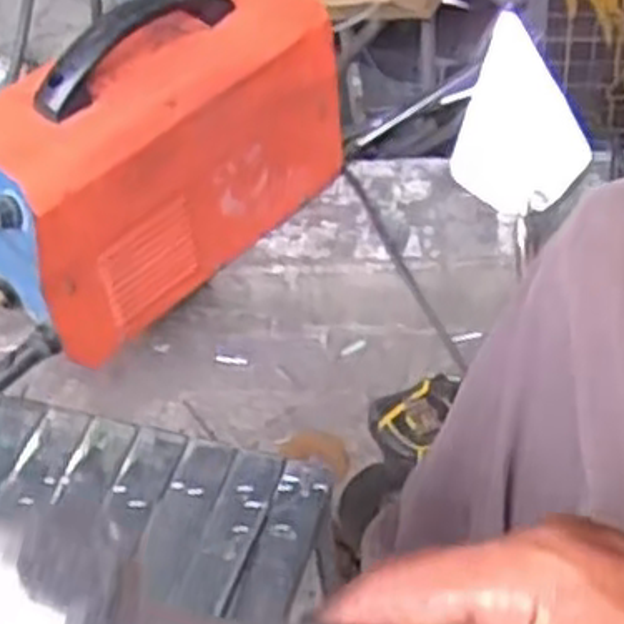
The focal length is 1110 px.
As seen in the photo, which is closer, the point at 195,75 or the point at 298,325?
the point at 195,75

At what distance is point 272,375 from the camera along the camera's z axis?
1055 mm

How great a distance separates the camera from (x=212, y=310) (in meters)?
1.044

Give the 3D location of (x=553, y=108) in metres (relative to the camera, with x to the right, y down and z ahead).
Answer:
(0.225, -0.189, 1.025)

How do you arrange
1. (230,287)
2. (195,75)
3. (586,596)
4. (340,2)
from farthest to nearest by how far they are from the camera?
(340,2) > (230,287) > (195,75) > (586,596)

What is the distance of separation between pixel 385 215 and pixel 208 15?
25.8 centimetres

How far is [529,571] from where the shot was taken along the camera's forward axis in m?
0.283

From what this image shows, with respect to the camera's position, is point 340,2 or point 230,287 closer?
point 230,287

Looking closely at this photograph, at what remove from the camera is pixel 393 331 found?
106.5cm

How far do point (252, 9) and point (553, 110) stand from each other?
30.8 cm

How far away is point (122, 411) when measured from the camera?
1.019 metres

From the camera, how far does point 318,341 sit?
107.4 centimetres

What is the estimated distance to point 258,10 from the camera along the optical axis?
35.18 inches

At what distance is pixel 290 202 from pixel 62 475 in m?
0.553

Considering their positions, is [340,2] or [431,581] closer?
[431,581]

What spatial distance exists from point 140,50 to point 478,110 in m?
0.314

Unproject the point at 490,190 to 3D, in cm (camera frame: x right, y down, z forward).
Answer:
(16.6, -11.3, 102.9)

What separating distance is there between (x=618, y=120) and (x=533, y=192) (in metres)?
0.177

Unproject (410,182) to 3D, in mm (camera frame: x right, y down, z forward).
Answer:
(94, -125, 1062)

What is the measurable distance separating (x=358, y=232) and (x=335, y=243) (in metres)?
0.025

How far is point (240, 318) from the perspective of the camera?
1.059 meters

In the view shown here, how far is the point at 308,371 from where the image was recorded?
1.054m

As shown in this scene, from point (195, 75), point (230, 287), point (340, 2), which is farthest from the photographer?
point (340, 2)
